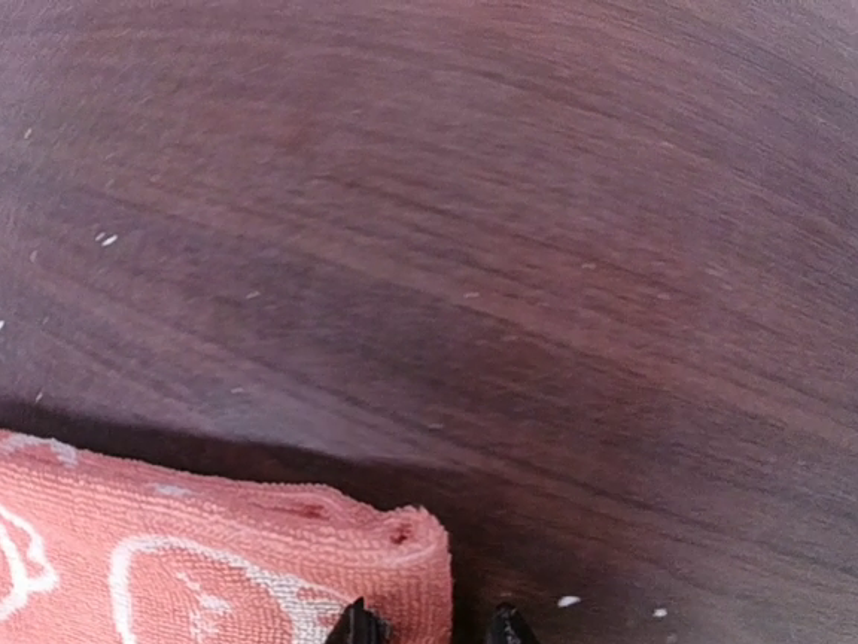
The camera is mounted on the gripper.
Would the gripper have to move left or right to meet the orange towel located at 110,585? left
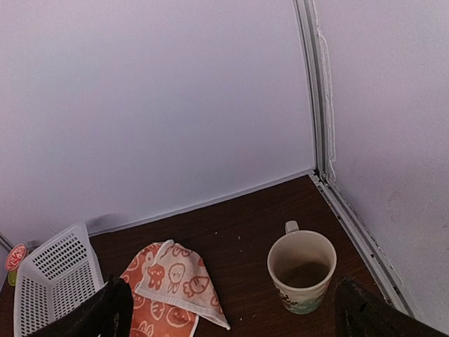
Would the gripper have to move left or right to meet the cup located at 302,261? right
